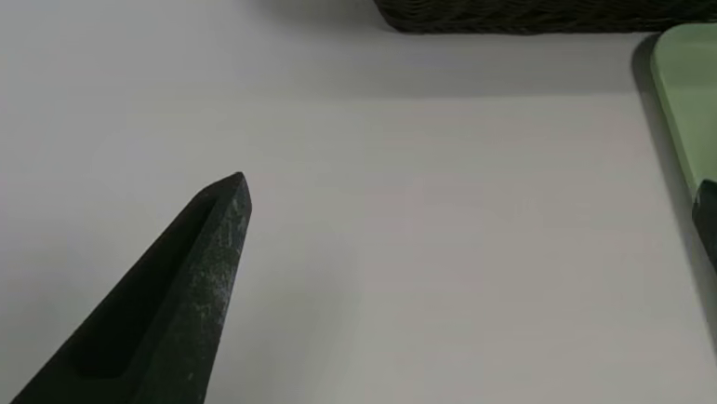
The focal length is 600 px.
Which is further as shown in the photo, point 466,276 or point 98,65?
point 98,65

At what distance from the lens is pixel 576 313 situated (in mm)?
291

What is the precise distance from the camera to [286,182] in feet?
1.078

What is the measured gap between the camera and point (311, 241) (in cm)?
31.3

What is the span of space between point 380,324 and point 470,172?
0.099 meters

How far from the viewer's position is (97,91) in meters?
0.359

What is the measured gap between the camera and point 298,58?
368mm

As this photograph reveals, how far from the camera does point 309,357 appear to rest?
0.935 ft

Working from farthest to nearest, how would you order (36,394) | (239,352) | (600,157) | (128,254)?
1. (600,157)
2. (128,254)
3. (239,352)
4. (36,394)

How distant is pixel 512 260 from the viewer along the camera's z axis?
1.000 feet

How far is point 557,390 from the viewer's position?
27.4cm

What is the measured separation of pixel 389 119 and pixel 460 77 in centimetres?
5.4

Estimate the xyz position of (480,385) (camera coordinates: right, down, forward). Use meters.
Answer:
(0.058, 0.087, 0.276)

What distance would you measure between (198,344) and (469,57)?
1.011 feet

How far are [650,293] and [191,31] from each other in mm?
305

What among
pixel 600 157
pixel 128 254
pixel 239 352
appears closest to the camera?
pixel 239 352

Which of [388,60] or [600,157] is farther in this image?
[388,60]

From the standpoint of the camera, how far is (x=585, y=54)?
0.368 meters

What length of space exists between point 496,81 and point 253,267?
18.0cm

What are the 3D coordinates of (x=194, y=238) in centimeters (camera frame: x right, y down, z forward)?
(-2.7, 0.6, 10.4)

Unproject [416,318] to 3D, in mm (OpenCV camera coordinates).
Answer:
(29, 57, 292)

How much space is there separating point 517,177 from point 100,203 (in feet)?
0.728

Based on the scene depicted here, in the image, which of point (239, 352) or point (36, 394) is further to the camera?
point (239, 352)
